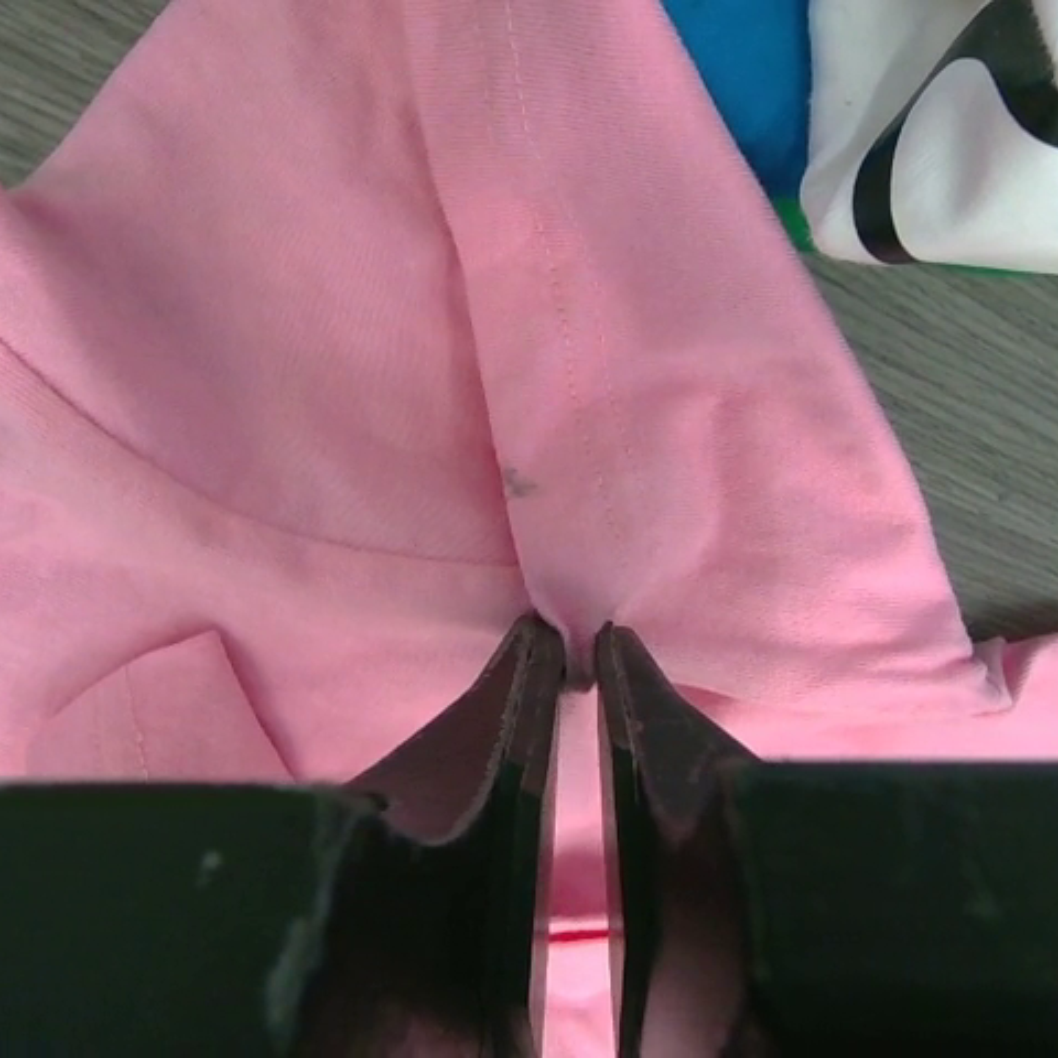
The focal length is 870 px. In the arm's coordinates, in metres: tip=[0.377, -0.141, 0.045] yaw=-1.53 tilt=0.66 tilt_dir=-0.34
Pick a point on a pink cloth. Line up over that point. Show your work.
Pink cloth: at (400, 325)
Going straight down, the gripper lands at: (545, 599)
Gap right in the image ~ -0.026 m
Gap up in the image ~ 0.052 m
Image right, in the arm's axes = (cos(yaw), sin(yaw)) = (cos(-1.53), sin(-1.53)) = (0.041, -0.999)
Image up, in the arm's axes = (-sin(yaw), cos(yaw)) = (0.999, 0.041)
Move = gap right * image right + gap up * image up = -0.026 * (0.041, -0.999) + 0.052 * (0.999, 0.041) = (0.051, 0.028) m
Target = tip + move = (0.377, -0.141) + (0.051, 0.028) = (0.428, -0.113) m
Length of the move = sqrt(0.051**2 + 0.028**2) = 0.058 m
Lined up before moving (within 0.02 m)? 0.058 >= 0.02, so no
